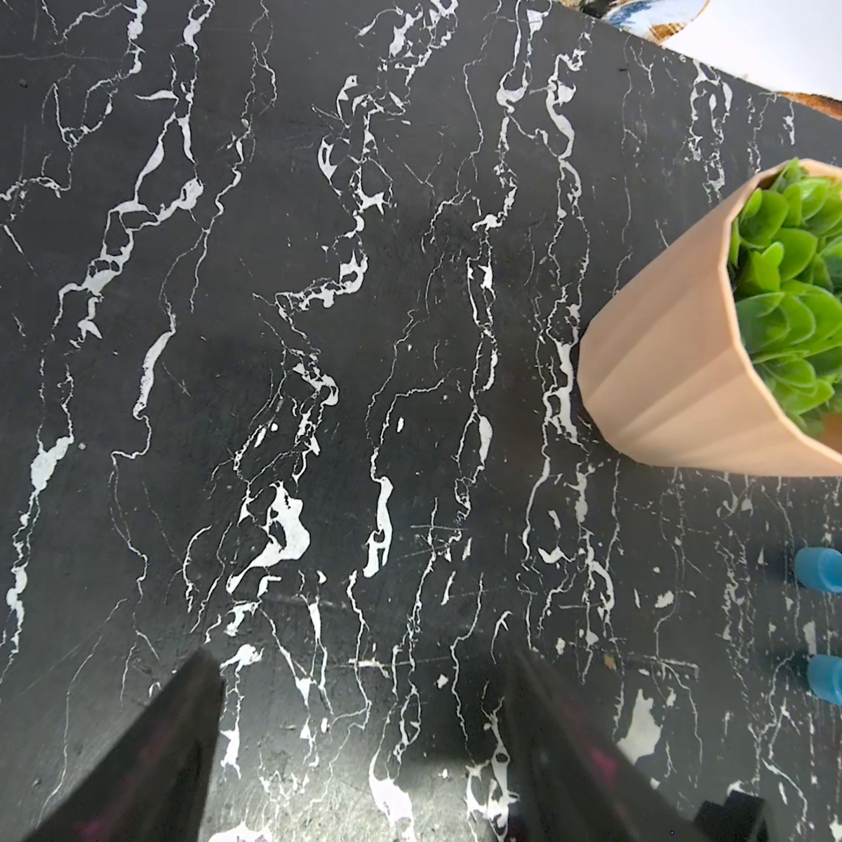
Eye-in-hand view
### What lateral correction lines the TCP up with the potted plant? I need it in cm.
right by 14.6

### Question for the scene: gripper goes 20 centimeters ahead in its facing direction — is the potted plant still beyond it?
No.

